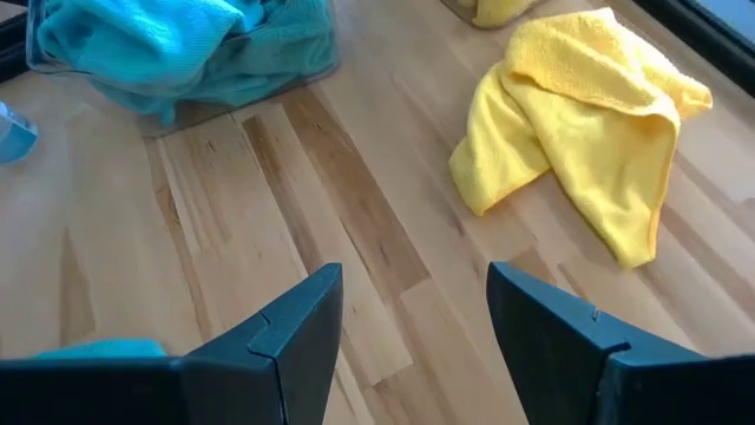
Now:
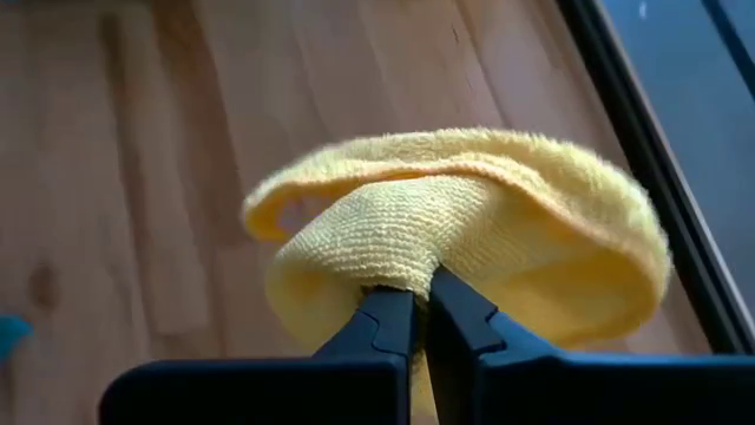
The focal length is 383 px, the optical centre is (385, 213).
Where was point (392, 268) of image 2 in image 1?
moved
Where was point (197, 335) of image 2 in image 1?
[415, 385]
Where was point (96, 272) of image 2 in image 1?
hidden
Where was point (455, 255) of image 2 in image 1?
moved
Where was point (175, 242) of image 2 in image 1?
[370, 301]
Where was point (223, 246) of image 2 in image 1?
[414, 294]
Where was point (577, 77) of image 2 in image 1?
[687, 63]
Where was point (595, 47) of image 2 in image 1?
[696, 33]
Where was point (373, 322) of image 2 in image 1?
on the gripper
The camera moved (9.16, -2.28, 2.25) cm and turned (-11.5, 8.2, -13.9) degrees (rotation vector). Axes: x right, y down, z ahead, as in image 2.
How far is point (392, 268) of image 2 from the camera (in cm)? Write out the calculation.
Same point in image 1: it moved, so can't triangulate
Estimated depth ≈ 8.9 cm
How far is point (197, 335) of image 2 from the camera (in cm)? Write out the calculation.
Same point in image 1: (415, 385)
Lens distortion: small
Without the rotation = (415, 385) rotated by (11.5, -8.2, 13.9) degrees = (330, 296)
Parallax in x = 330 - 197 = 133 px
Pixels from centre = 330 - 385 = -55 px
Depth = (focal length × move right - pixels from centre × move ahead) / parallax = (383 × 9.16 - (-55) × 2.25) / 133 = (3508.28 - (-123.75)) / 133 = 3632.03 / 133 = 27.3 cm
